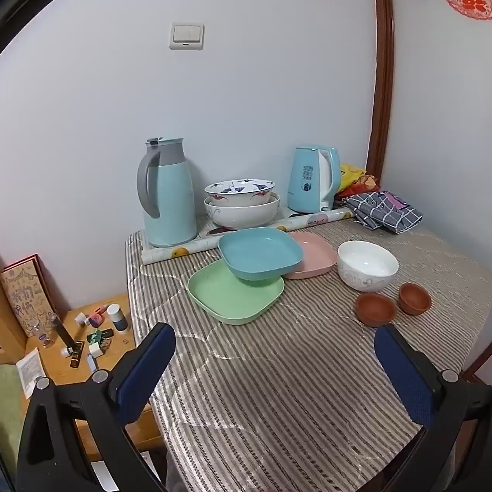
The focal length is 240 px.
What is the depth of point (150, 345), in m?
0.082
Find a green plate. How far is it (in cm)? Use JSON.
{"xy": [232, 298], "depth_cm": 39.2}
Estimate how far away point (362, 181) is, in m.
0.786
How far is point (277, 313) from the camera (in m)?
0.378
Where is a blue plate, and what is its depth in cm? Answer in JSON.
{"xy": [261, 255], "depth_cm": 44.7}
